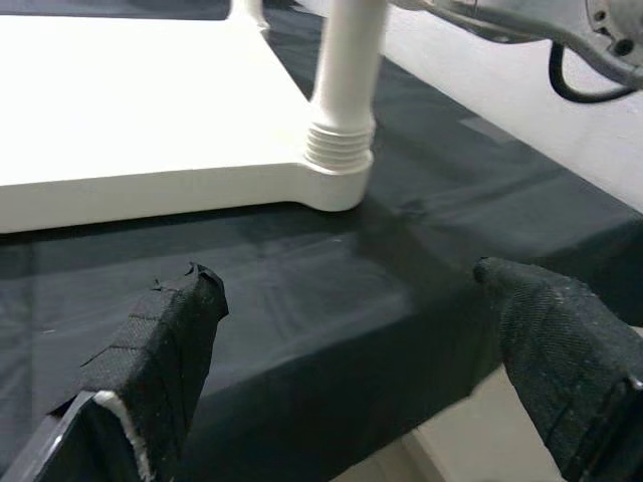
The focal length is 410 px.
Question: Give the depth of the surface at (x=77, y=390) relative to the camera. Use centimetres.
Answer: About 5.9 centimetres.

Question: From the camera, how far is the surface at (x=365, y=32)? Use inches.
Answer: About 8.6 inches.

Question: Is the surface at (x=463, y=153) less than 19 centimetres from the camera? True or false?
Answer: False.

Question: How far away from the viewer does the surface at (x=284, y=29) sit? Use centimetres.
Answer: About 56.5 centimetres.

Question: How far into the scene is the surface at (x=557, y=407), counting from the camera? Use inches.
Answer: About 2.9 inches.

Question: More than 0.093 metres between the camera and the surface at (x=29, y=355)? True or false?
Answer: True.

